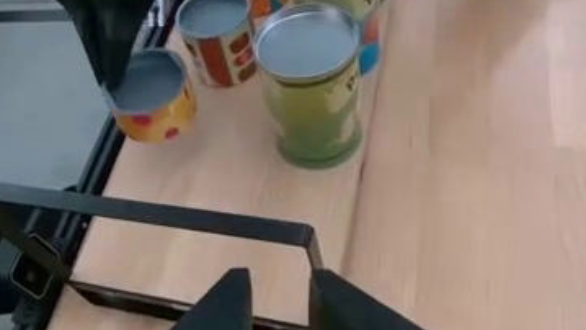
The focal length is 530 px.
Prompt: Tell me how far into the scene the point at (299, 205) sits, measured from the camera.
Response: 38.9 cm

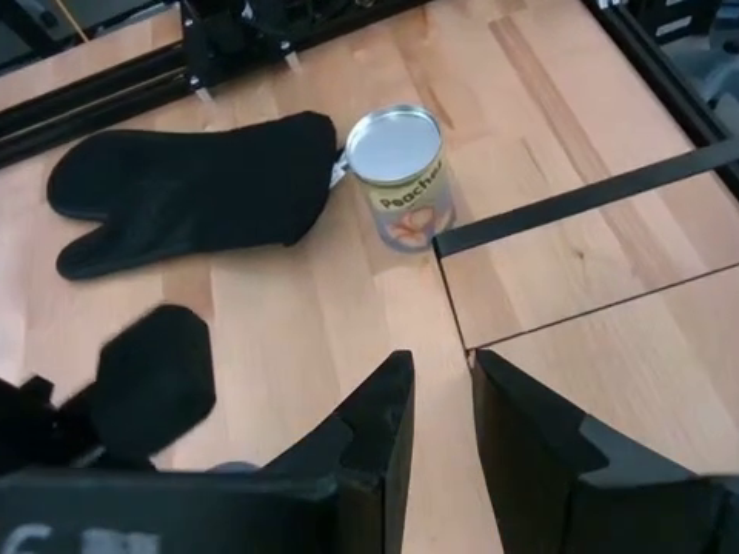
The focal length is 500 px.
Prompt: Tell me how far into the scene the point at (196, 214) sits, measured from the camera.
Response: 46.3 cm

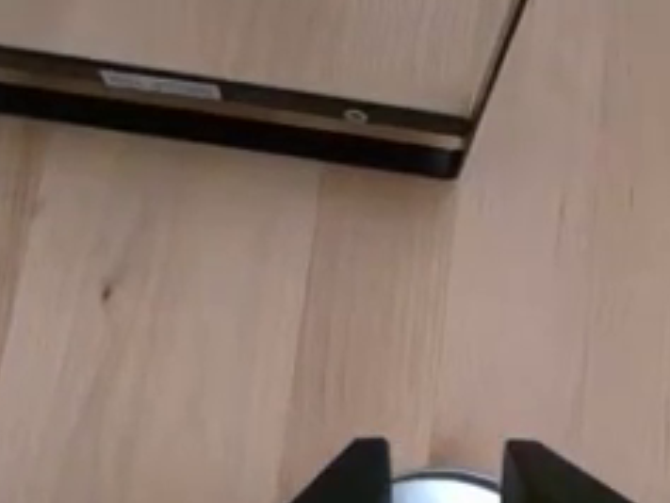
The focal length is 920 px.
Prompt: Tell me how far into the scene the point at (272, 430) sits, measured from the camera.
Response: 29.2 cm

